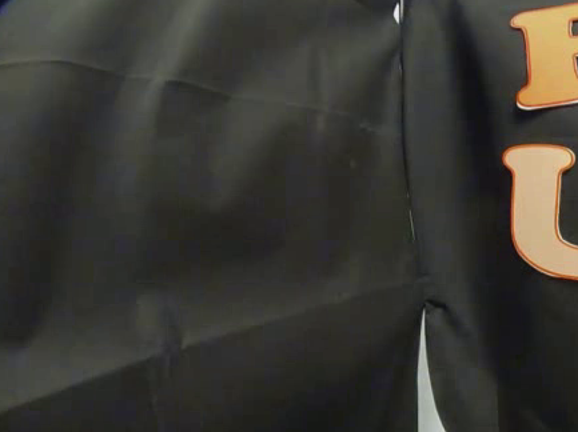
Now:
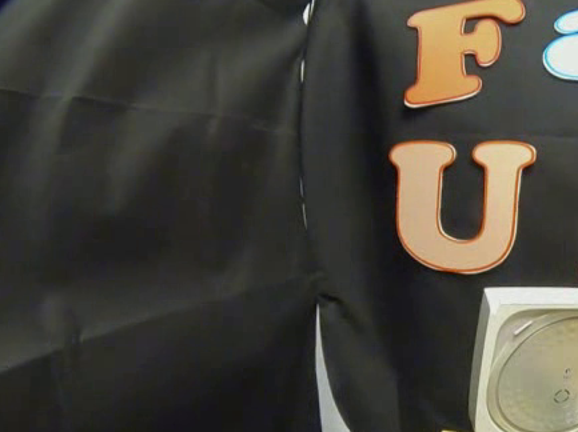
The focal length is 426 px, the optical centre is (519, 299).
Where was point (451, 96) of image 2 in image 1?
[567, 99]
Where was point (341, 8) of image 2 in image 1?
[433, 8]
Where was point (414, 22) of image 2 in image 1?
[518, 22]
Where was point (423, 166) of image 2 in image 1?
[540, 170]
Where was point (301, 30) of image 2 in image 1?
[395, 28]
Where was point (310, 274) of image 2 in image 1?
[417, 278]
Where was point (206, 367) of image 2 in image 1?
[312, 374]
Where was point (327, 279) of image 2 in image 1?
[434, 284]
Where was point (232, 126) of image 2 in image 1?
[338, 123]
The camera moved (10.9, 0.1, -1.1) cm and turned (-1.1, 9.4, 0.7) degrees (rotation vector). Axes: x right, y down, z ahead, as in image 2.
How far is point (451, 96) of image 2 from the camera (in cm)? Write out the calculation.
Match in image 1: (567, 99)
Lens distortion: too large to triangulate
Depth by eye: about 82.6 cm
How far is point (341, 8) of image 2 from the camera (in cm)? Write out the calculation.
Match in image 1: (433, 8)
Lens distortion: too large to triangulate
Depth by eye: about 82.7 cm
